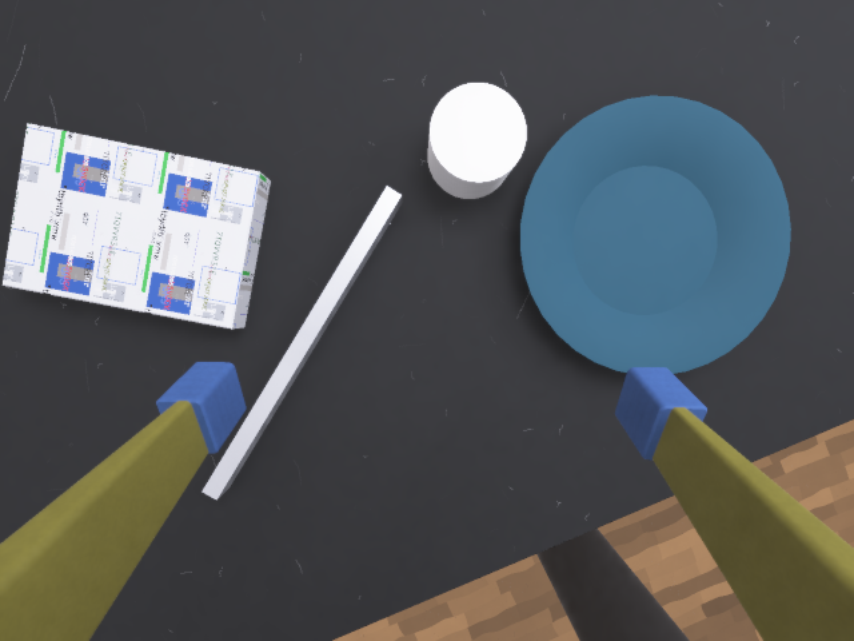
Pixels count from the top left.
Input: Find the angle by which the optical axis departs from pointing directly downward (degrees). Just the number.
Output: 3
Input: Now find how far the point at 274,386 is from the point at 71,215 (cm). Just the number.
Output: 13
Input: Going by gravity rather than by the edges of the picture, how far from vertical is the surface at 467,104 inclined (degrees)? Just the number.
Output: 90
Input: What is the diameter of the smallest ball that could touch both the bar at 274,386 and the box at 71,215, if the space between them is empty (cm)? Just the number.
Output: 3
